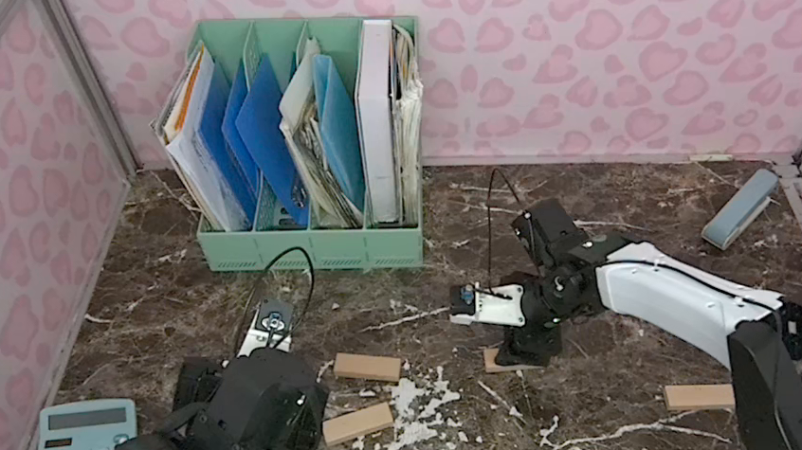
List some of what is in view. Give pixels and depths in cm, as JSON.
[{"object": "wooden block", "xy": [374, 368], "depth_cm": 98.6}, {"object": "green file organizer", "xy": [287, 143], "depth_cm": 97.3}, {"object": "white folder in organizer", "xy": [376, 114], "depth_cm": 96.1}, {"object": "blue folders in organizer", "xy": [249, 141], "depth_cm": 100.8}]
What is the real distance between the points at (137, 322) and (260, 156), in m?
0.303
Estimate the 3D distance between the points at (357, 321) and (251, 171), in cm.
26.9
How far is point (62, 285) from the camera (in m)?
1.085
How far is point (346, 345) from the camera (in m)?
1.011
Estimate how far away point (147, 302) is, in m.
1.062
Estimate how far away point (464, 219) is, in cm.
116.1
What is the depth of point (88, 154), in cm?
115.4
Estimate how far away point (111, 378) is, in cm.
98.3
